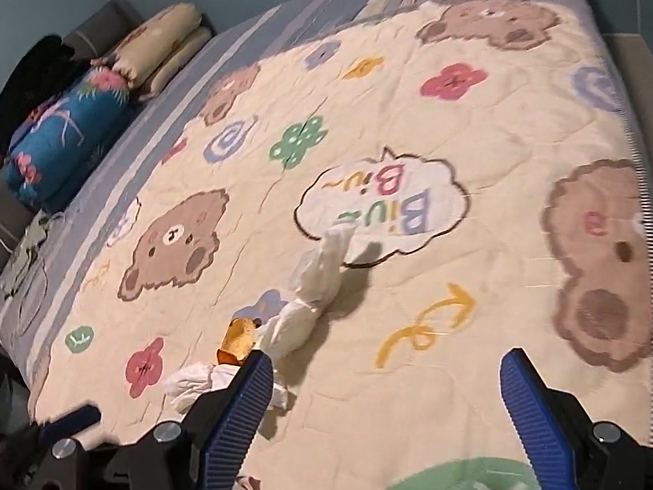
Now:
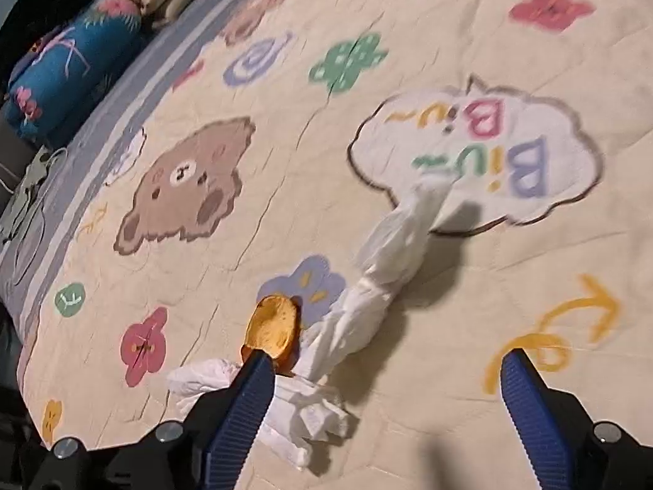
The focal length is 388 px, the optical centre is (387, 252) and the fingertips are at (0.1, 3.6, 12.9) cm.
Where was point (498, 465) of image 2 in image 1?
[387, 417]
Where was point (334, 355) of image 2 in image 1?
[274, 348]
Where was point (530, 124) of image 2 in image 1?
[421, 180]
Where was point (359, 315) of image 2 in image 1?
[290, 319]
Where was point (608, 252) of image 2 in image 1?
[468, 265]
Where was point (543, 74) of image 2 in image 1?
[437, 139]
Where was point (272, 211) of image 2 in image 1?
[241, 260]
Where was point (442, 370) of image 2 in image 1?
[350, 356]
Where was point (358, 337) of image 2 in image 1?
[292, 336]
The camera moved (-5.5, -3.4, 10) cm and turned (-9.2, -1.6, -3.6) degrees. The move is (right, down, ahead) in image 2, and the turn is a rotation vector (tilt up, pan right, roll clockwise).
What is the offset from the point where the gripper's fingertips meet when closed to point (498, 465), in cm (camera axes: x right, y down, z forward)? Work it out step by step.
Same point in image 1: (387, 417)
Lens distortion: too large to triangulate
Estimated depth ≈ 16.8 cm
Right of the camera ≈ 5.6 cm
Down from the camera ≈ 10.7 cm
Offset = (right, down, depth) - fingertips = (5.6, 10.7, 16.8) - (0.1, 3.6, 12.9) = (5.5, 7.1, 3.9) cm
Between the fingers? no
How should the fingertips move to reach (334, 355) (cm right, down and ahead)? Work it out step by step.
Same point in image 1: (274, 348)
Lens distortion: small
Without the rotation = (274, 348) rotated by (9.2, 1.6, 3.6) degrees = (285, 277)
Disparity in y = 277 - 355 = -78 px
Pixels from centre = 277 - 252 = 25 px
Depth = (focal length · move down - pixels from centre · move ahead) / disparity = (388 · (-3.4) - 25 · 10) / (-78) = (-1319.2 - 250) / (-78) = -1569.2 / (-78) = 20.1 cm
Right of the camera ≈ -2.8 cm
Down from the camera ≈ 5.5 cm
Offset = (right, down, depth) - fingertips = (-2.8, 5.5, 20.1) - (0.1, 3.6, 12.9) = (-2.9, 1.9, 7.2) cm
Between the fingers? no
